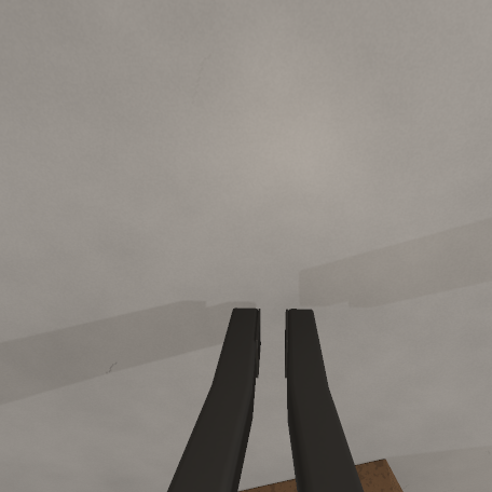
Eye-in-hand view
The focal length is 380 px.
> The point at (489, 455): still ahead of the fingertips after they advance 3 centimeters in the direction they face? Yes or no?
No
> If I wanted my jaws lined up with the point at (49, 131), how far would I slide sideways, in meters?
Left 0.061 meters
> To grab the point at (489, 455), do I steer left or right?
Right
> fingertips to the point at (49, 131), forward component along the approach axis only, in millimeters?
~9 millimeters
